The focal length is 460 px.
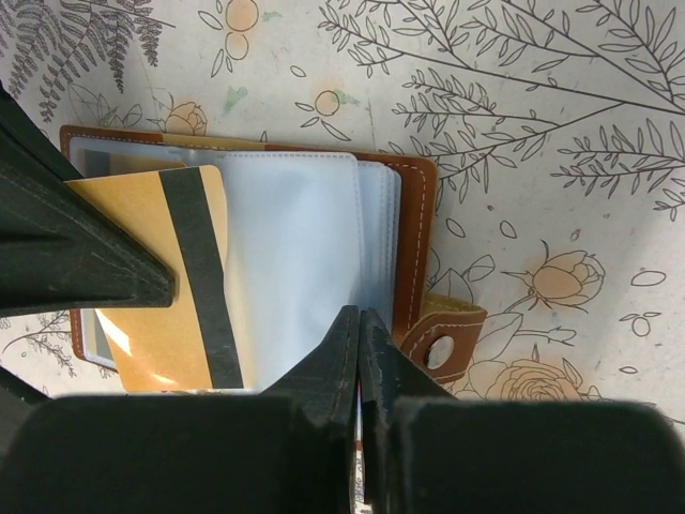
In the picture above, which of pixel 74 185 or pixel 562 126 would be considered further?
pixel 74 185

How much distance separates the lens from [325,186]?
144mm

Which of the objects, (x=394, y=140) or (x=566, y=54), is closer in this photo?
(x=566, y=54)

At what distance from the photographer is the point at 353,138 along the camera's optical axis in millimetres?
149

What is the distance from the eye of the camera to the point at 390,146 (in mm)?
144

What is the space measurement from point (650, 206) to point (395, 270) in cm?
7.3

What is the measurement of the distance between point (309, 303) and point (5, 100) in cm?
11.1

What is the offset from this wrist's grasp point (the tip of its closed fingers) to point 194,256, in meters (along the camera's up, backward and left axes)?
(0.020, -0.013, 0.057)

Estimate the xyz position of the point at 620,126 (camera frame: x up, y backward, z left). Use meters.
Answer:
(0.034, -0.119, -0.074)

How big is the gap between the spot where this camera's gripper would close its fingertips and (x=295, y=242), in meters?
0.033

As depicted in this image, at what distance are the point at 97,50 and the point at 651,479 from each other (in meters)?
0.214

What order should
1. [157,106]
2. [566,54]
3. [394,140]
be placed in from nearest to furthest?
[566,54] < [394,140] < [157,106]

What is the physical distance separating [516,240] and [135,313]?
13.4 centimetres

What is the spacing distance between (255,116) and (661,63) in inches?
4.75

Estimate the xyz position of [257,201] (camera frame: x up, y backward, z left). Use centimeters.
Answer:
(1.8, -15.6, 2.8)

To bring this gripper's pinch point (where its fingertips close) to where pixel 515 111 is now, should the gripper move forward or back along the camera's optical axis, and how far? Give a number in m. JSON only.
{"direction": "back", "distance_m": 0.021}

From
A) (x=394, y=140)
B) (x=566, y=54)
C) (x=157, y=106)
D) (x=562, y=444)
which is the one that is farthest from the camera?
(x=157, y=106)

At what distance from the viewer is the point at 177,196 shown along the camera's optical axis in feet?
0.499

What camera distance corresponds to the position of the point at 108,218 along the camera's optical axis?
0.152 metres

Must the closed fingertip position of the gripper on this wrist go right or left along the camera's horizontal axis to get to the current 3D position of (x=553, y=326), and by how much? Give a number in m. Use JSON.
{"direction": "right", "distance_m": 0.057}

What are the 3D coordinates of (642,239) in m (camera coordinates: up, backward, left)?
(0.005, -0.122, -0.082)

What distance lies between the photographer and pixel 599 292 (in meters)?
0.128

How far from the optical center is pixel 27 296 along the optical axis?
0.151 metres

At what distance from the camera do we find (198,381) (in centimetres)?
17.8

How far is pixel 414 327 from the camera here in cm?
13.2

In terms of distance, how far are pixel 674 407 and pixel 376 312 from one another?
0.089 metres

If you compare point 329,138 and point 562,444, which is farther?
point 329,138
